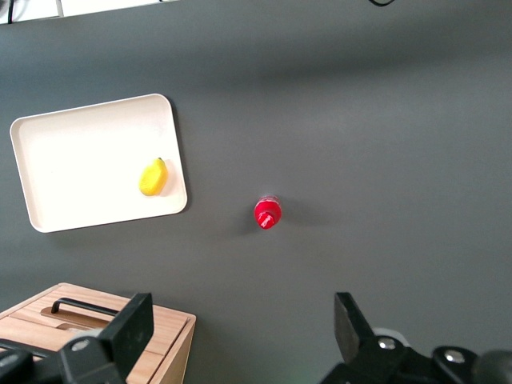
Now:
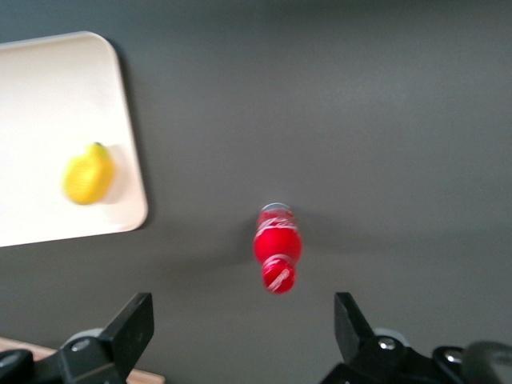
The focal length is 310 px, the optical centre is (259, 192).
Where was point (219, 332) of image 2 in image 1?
[233, 281]
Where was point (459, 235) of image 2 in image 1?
[388, 213]
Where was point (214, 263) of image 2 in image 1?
[229, 234]
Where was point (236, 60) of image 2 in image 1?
[242, 107]
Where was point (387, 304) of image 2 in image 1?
[344, 260]
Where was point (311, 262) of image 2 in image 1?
[292, 232]
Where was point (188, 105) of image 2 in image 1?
[213, 134]
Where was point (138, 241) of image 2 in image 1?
[181, 220]
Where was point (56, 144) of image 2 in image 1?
[132, 159]
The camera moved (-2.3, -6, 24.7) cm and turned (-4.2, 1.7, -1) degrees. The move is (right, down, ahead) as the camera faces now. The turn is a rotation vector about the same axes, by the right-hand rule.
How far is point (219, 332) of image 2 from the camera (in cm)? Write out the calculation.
Same point in image 1: (233, 281)
Lens distortion: small
Corrected for the turn = (233, 281) rotated by (4.2, -1.7, 1) degrees = (223, 257)
Parallax in y = 257 - 332 = -75 px
Pixels from centre = 257 - 192 = 65 px
Depth = (focal length × move down - pixels from centre × move ahead) / parallax = (310 × (-6) - 65 × 24.7) / (-75) = (-1860 - 1605.5) / (-75) = -3465.5 / (-75) = 46.2 cm
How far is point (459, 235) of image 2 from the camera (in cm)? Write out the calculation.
Same point in image 1: (388, 213)
Lens distortion: small
Corrected for the turn = (388, 213) rotated by (4.2, -1.7, 1) degrees = (377, 192)
Parallax in x = 377 - 459 = -82 px
Pixels from centre = 377 - 259 = 118 px
Depth = (focal length × move right - pixels from centre × move ahead) / parallax = (310 × (-2.3) - 118 × 24.7) / (-82) = (-713 - 2914.6) / (-82) = -3627.6 / (-82) = 44.2 cm
